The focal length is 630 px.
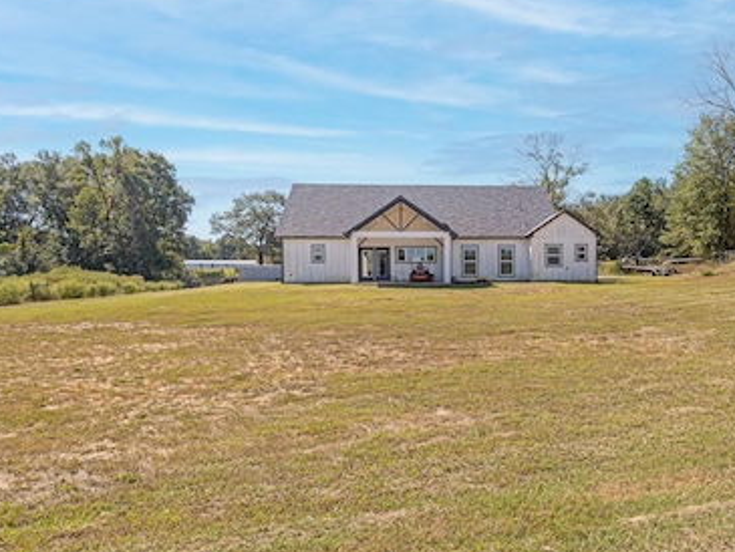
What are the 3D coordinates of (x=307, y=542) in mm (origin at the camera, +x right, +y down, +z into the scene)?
(-343, 1600, 3857)

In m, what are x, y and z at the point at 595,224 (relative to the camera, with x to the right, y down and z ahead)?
(17.51, -3.95, 46.43)

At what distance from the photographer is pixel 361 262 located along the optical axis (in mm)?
31925

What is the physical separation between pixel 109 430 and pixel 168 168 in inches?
2532

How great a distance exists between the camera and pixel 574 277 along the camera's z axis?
3032 centimetres

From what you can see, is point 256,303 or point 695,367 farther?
point 256,303

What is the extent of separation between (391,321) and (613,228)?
37.1m

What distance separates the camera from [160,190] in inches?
2577

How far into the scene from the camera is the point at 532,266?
30966mm

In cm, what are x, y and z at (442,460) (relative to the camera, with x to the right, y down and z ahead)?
(62, 151, 510)

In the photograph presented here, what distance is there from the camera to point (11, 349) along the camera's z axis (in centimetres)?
1248

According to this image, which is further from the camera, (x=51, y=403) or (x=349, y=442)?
(x=51, y=403)

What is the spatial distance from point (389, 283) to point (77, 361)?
19.7 meters

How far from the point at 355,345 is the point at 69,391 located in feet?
14.4

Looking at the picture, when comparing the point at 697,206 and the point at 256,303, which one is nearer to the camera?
the point at 256,303

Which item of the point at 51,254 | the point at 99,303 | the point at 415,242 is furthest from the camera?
the point at 51,254

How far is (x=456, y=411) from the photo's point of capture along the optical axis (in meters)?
6.53

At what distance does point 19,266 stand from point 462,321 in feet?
160

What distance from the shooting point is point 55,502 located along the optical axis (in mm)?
4894

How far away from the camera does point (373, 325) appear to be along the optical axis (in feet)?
46.2

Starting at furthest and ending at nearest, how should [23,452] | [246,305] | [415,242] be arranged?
[415,242], [246,305], [23,452]

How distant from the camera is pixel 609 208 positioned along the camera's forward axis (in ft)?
163

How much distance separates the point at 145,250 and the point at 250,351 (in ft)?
164
